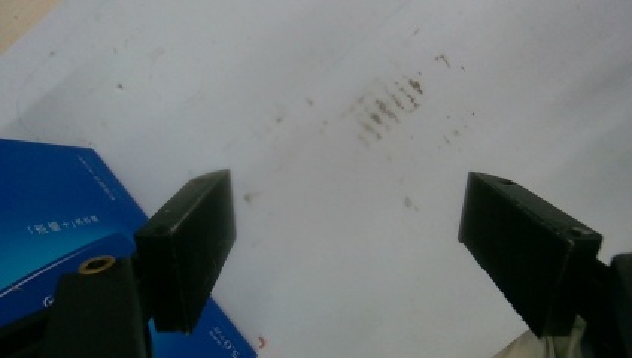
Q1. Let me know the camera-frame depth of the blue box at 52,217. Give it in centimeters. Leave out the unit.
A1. 20.3

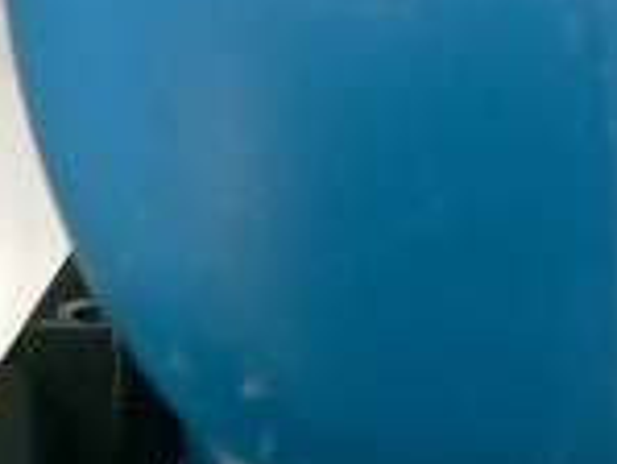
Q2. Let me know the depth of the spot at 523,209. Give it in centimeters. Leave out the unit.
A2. 4.7

